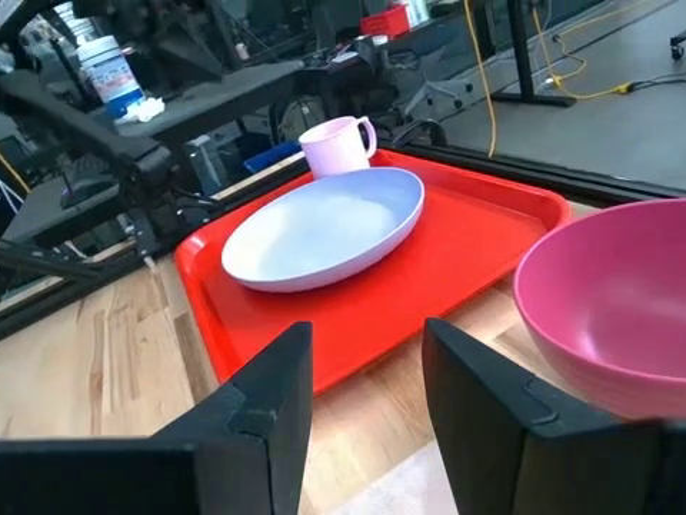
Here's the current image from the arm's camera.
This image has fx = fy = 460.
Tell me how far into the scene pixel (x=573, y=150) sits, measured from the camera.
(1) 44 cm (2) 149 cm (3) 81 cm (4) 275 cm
(4) 275 cm
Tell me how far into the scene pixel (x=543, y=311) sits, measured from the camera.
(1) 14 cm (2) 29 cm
(2) 29 cm
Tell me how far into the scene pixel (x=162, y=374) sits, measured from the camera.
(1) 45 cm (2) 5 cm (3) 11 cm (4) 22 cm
(1) 45 cm
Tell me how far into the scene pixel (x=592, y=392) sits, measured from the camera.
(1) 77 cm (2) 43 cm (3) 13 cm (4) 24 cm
(4) 24 cm
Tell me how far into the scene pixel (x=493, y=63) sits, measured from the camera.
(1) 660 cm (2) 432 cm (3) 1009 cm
(2) 432 cm
